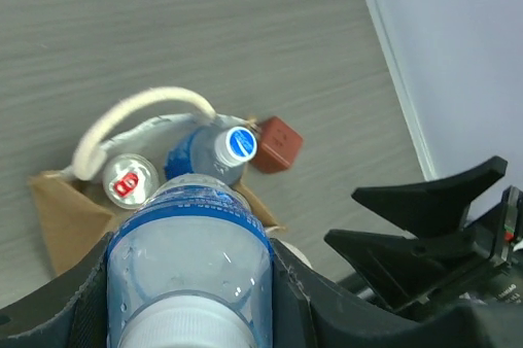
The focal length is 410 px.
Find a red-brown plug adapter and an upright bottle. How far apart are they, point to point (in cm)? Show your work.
Red-brown plug adapter: pixel (274, 143), depth ≈ 53.8 cm
Upright bottle: pixel (219, 146), depth ≈ 34.6 cm
Offset in the image plane ≈ 8.3 cm
Depth offset = 53.8 - 34.6 = 19.2 cm
Total distance = sqrt(offset in the image plane^2 + depth offset^2) = sqrt(8.3^2 + 19.2^2) = 20.9 cm
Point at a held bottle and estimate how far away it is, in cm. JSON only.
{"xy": [188, 249], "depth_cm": 10.6}
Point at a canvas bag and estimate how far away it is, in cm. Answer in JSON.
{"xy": [60, 213], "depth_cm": 40.6}
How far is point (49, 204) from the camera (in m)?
0.421
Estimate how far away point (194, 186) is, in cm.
14.4
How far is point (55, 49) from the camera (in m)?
0.487
